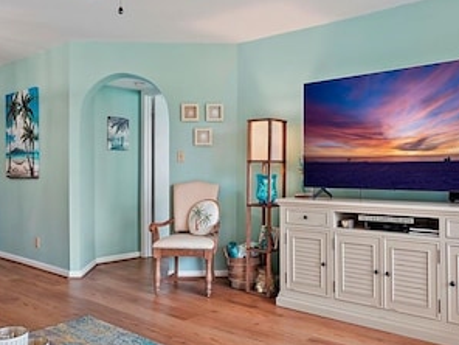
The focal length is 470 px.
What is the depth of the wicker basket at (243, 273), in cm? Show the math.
Edge pixels: (243, 257), (243, 290)
Actual span ~ 30.8 cm
Span in pixels = 290 - 257 = 33 px
Depth = focal length * actual span / span in pixels = 470 * 30.8 / 33 = 438.7 cm
